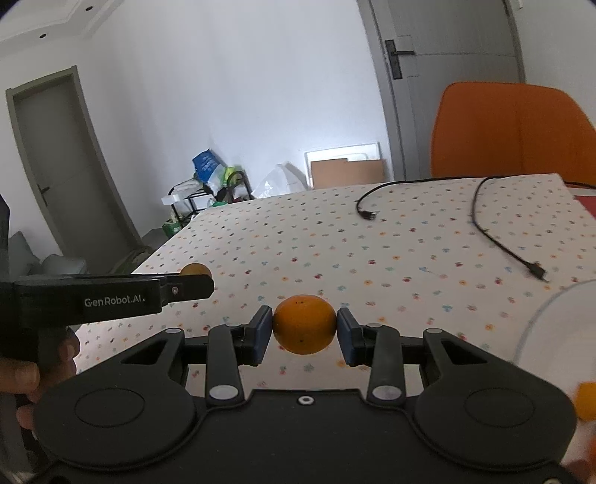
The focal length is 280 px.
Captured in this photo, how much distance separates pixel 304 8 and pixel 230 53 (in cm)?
55.1

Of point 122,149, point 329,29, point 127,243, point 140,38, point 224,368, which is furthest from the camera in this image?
point 127,243

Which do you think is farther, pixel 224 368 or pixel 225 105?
pixel 225 105

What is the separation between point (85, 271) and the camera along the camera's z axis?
1156 millimetres

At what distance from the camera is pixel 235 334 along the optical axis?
94mm

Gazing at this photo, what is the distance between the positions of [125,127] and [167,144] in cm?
53.8

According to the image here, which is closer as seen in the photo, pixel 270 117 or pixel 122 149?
pixel 270 117

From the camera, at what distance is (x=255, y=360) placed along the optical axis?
0.091 m

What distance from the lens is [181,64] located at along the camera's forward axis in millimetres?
1494

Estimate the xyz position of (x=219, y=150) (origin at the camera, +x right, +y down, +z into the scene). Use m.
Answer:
(-0.607, -0.673, 1.810)

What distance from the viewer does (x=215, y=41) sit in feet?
4.463

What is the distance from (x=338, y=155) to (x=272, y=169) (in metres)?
0.458

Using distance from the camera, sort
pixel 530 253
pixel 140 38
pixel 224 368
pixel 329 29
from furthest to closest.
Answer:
pixel 140 38, pixel 329 29, pixel 530 253, pixel 224 368

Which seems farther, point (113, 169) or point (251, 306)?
point (113, 169)

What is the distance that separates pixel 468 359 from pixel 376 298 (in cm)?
16.2

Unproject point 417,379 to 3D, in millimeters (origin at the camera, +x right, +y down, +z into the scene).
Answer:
(71, 85, 154)

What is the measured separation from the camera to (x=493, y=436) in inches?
1.39

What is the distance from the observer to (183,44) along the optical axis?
1.401 metres

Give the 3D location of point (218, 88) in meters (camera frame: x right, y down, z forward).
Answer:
(-0.577, -1.036, 1.549)

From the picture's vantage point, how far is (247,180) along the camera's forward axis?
187.5 cm

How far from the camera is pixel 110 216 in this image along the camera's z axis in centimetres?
213.3

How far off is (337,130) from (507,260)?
4.814ft

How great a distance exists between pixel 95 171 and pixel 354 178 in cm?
225.7
